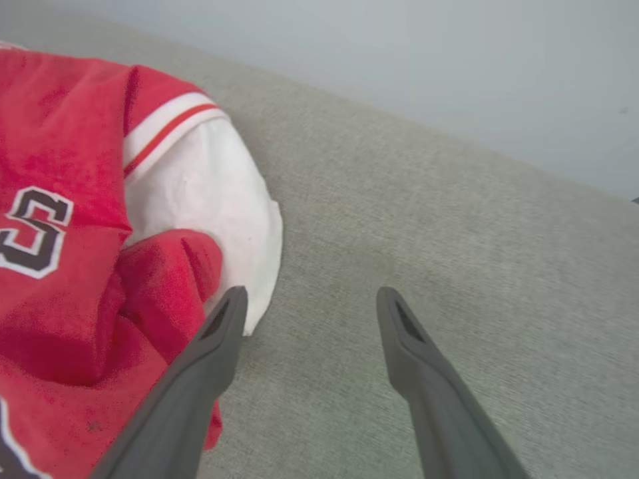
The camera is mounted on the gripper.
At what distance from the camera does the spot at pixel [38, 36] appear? The spot at pixel [38, 36] has a depth from the camera of 27 cm.
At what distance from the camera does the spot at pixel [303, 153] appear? The spot at pixel [303, 153] has a depth from the camera of 23 cm.
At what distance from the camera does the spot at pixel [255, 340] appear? The spot at pixel [255, 340] has a depth from the camera of 18 cm.
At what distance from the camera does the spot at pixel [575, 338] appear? The spot at pixel [575, 338] has a depth from the camera of 21 cm.
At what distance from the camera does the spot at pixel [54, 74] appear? The spot at pixel [54, 74] has a depth from the camera of 16 cm.
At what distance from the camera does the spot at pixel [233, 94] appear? The spot at pixel [233, 94] has a depth from the camera of 25 cm.
